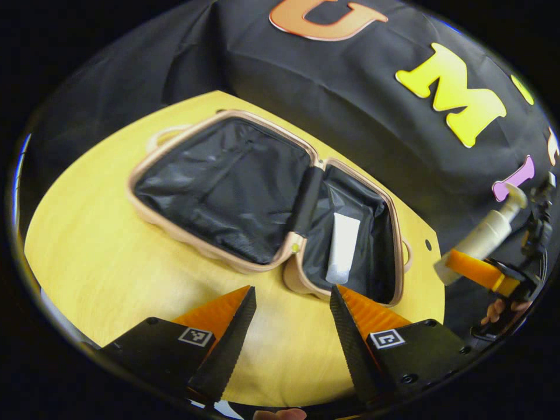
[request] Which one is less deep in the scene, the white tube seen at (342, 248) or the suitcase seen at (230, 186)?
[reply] The suitcase.
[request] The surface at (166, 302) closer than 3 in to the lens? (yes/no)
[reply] No.
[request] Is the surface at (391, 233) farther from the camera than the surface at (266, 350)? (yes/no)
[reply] Yes.
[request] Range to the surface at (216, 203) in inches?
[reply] About 8.8 in.
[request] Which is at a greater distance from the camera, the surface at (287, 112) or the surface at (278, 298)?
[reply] The surface at (287, 112).
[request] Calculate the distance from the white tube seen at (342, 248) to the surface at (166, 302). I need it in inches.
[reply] About 11.4 in.
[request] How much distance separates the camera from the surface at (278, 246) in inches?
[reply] About 8.8 in.
